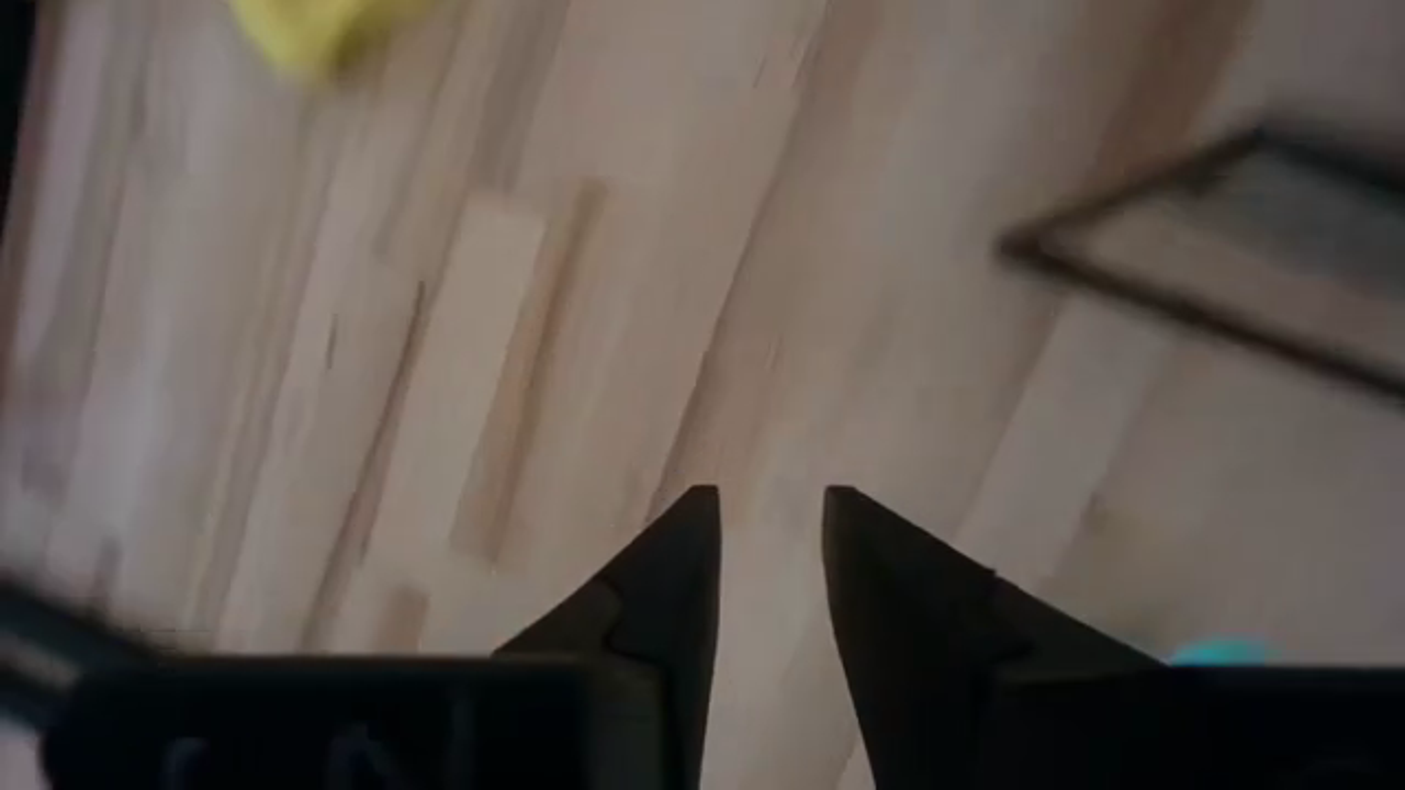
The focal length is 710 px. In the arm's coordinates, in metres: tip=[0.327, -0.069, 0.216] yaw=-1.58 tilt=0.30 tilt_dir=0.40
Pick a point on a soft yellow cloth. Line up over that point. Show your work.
Soft yellow cloth: pixel (310, 34)
Where the gripper would land: (790, 412)
Gap right in the picture ≈ -0.204 m
Gap up in the picture ≈ 0.163 m
Picture right, in the arm's axes = (cos(yaw), sin(yaw)) = (cos(-1.58), sin(-1.58)) = (-0.009, -1.000)
Picture up, in the arm's axes = (-sin(yaw), cos(yaw)) = (1.000, -0.009)
Move = gap right × picture right + gap up × picture up = -0.204 × (-0.009, -1.000) + 0.163 × (1.000, -0.009) = (0.165, 0.203) m
Target = tip + move = (0.327, -0.069) + (0.165, 0.203) = (0.492, 0.134) m
Distance to move = √(0.165² + 0.203²) = 0.262 m
Lined up to begin with (within 0.02 m)? 0.262 ≥ 0.02, so no
